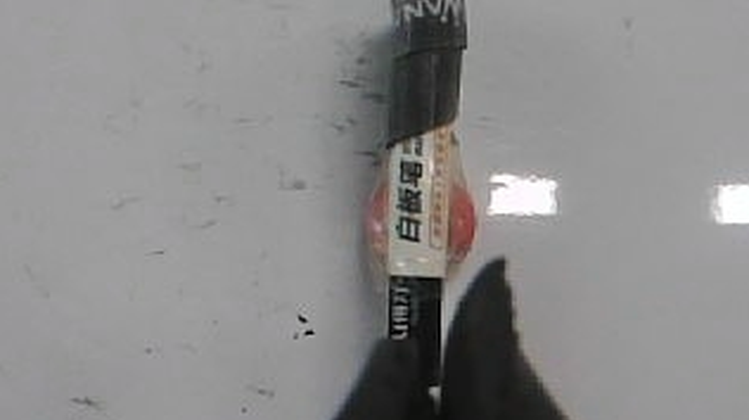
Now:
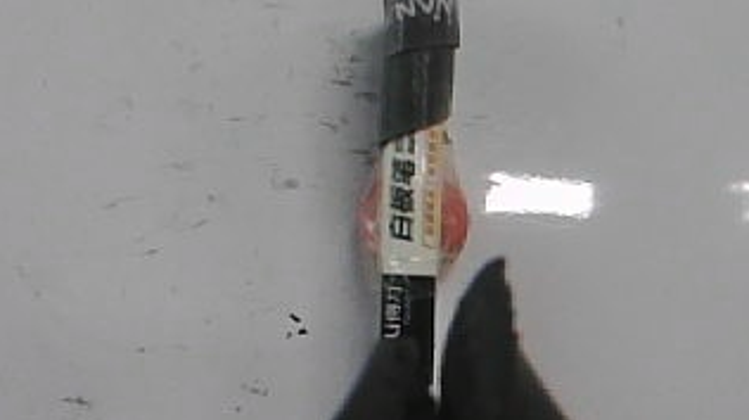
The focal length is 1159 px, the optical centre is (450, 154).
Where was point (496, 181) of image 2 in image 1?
[502, 183]
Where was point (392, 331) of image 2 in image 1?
[399, 332]
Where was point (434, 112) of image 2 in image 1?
[442, 114]
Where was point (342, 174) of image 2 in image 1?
[349, 175]
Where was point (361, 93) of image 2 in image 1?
[369, 95]
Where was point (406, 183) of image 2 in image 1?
[413, 185]
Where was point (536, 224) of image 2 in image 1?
[542, 225]
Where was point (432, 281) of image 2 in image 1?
[439, 282]
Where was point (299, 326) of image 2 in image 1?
[306, 327]
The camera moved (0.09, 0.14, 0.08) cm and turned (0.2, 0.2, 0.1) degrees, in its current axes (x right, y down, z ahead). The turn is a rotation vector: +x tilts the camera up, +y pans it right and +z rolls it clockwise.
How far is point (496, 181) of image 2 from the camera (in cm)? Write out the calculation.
Match in image 1: (502, 183)
Lens distortion: small
Without the rotation = (502, 183) rotated by (-0.2, -0.2, -0.1) degrees = (498, 187)
Shift in y = 187 - 181 = 6 px, too small to triangulate
Depth ~ 33.4 cm
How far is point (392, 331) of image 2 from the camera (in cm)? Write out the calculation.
Match in image 1: (399, 332)
Lens distortion: small
Without the rotation = (399, 332) rotated by (-0.2, -0.2, -0.1) degrees = (395, 336)
Shift in y = 336 - 331 = 5 px, too small to triangulate
Depth ~ 30.0 cm
